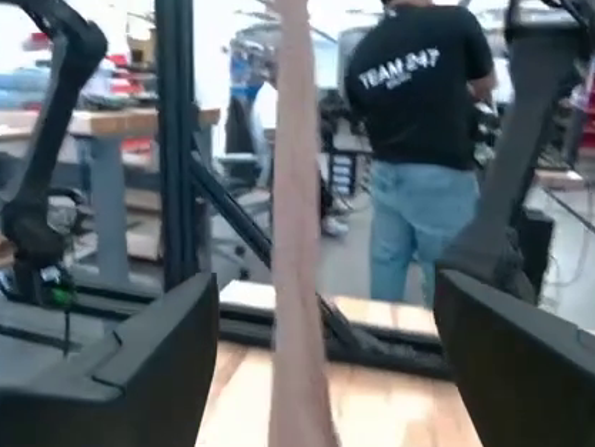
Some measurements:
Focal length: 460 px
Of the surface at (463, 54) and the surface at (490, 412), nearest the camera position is the surface at (490, 412).
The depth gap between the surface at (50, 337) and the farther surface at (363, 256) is 0.94 metres.
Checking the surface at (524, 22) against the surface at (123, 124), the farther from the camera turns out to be the surface at (123, 124).
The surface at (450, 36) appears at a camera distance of 1.41 metres.
